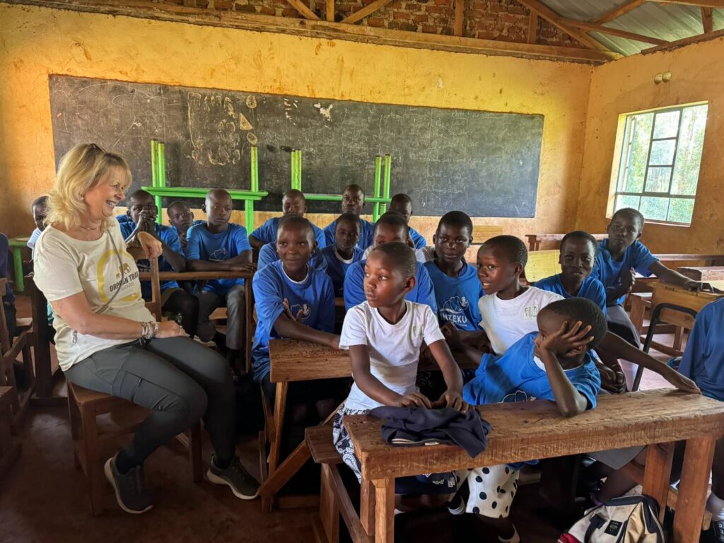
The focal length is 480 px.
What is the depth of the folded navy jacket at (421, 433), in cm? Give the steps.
Edge pixels: (367, 414), (489, 433)
Real size ≈ 28.7 cm
Apparent size = √((489 − 367)² + (433 − 414)²) = 123 px
Distance from the camera = focal length × real size ÷ apparent size = 480 × 28.7 ÷ 123 = 112.0 cm
